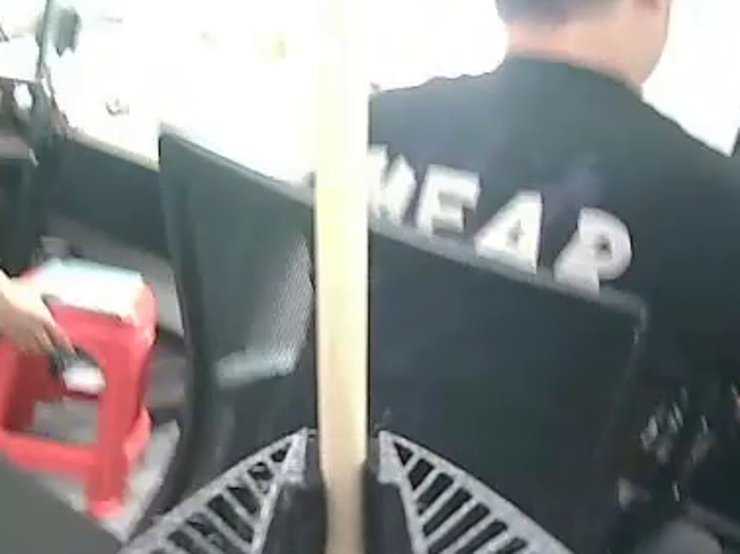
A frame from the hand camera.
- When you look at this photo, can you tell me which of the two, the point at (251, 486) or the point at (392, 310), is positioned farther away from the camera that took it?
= point at (392, 310)
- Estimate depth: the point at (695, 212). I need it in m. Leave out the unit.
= 0.641
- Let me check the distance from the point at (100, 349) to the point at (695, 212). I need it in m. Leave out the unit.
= 1.218
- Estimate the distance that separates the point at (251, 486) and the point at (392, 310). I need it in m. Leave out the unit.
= 0.531
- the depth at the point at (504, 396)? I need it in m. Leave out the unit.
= 0.626
